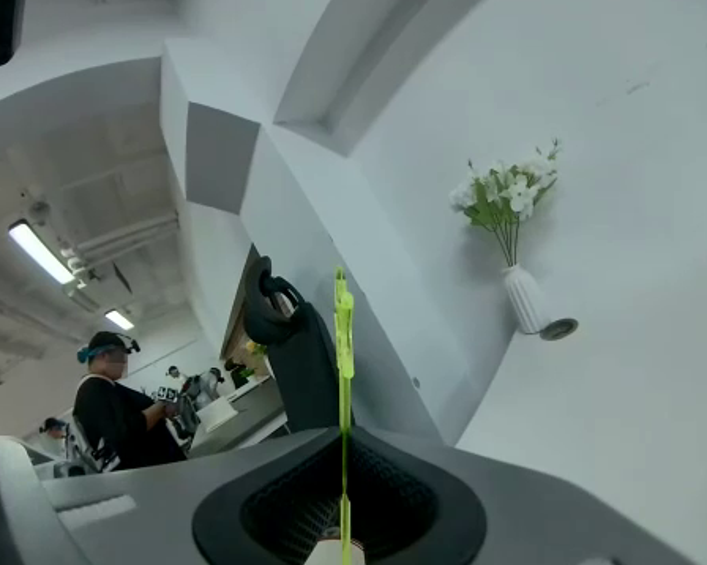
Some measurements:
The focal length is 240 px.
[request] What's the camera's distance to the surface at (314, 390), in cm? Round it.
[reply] 41 centimeters.
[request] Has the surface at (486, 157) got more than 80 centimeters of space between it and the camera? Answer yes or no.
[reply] No.
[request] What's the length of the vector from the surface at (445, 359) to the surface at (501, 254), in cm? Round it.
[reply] 28 centimeters.
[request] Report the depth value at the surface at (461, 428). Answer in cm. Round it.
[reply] 51 centimeters.
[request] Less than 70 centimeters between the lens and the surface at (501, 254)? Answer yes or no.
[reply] Yes.
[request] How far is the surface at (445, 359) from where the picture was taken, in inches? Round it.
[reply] 22 inches.
